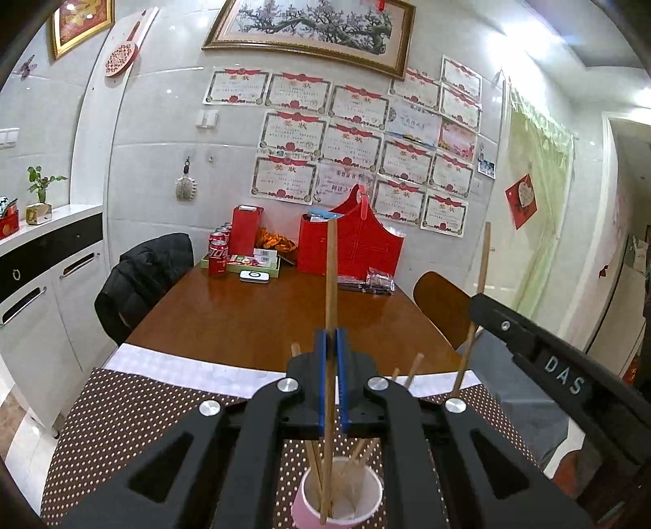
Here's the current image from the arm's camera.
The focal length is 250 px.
Give the 3D distance separating point (302, 294) and point (221, 189). No need to be exact.
0.62 metres.
depth of point (360, 170) relative to point (302, 294), how much more
No need to be exact.
0.25 metres.
At what distance from the camera does point (515, 426) appear? No need to be exact.
0.34 metres.
Distance from point (195, 389) to point (360, 170)? No need to be exact.
1.02 metres.
checking depth order, point (195, 389) or point (179, 158) nearer the camera?
Point (195, 389).
Say the depth of point (221, 189). No need to be exact.
0.99 metres.
How far does point (359, 108) lie from the point of view of this shot? No need to be exact.
0.93 metres.
